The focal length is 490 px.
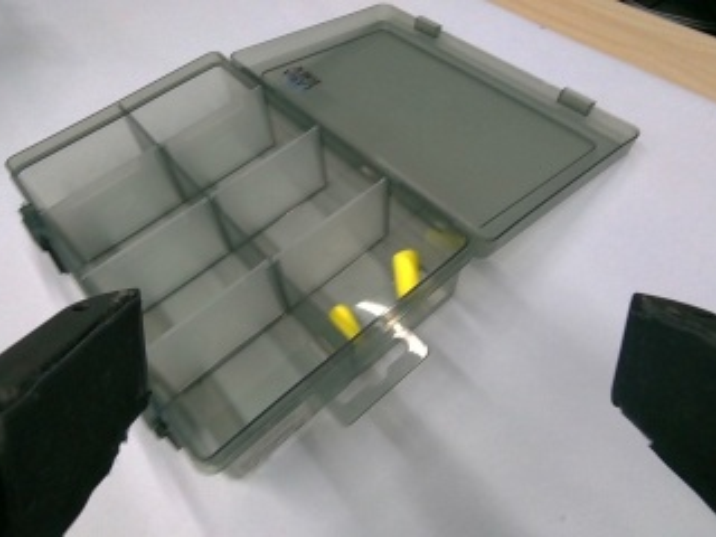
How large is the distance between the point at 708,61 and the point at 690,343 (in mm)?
347

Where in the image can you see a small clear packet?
(383, 370)

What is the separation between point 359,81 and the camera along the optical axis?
1.017 feet

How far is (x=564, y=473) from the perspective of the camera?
7.30 inches

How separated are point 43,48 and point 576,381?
442 millimetres

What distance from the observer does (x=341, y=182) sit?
0.885 feet

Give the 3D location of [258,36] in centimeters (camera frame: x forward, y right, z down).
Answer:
(36.0, -7.5, -17.4)

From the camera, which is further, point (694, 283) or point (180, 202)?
point (180, 202)

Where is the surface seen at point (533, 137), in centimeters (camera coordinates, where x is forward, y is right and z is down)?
(27.7, 9.8, -7.3)

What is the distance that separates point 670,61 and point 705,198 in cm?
13.1

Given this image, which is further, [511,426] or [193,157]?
[193,157]

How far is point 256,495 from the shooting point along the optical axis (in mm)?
185

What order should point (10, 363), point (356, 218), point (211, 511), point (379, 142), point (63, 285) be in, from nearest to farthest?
point (10, 363) → point (211, 511) → point (356, 218) → point (63, 285) → point (379, 142)

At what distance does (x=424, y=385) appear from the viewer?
20.7 cm

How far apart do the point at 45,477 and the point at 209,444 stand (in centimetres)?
14.5

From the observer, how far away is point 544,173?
26.2 centimetres

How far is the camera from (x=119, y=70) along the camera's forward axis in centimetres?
34.8

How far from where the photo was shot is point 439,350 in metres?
0.215
